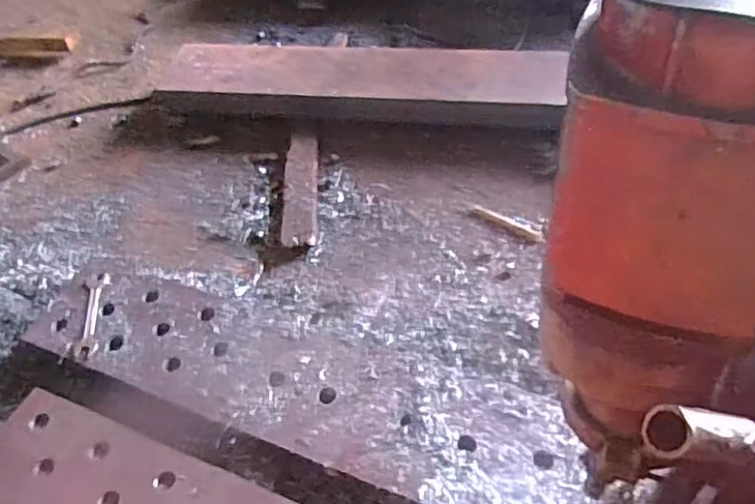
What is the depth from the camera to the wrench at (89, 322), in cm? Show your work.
Edges: (101, 272), (80, 361)
Actual span parallel to the image plane ~ 14.8 cm
Apparent span = sqrt((101 - 80)**2 + (361 - 272)**2) = 91 px
Focal length ~ 650 px
Distance from the camera = focal length * actual span / apparent span = 650 * 14.8 / 91 = 105.7 cm
